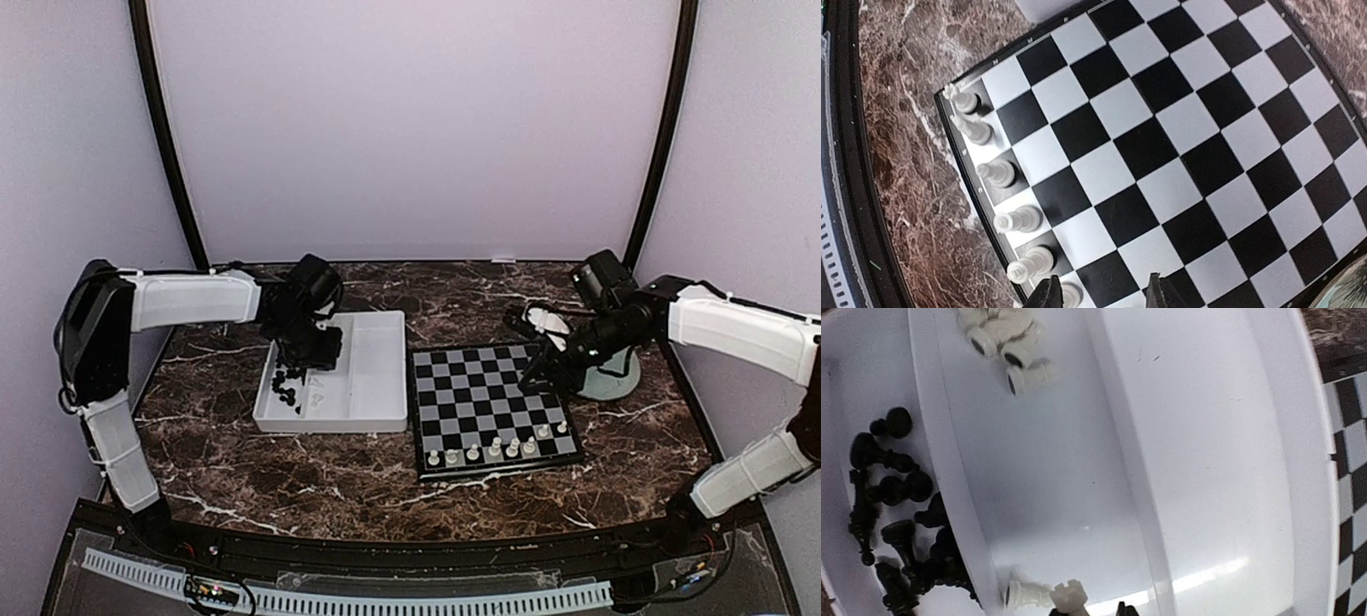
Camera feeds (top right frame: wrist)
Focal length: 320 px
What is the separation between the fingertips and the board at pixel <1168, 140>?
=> It measures 12.6cm.
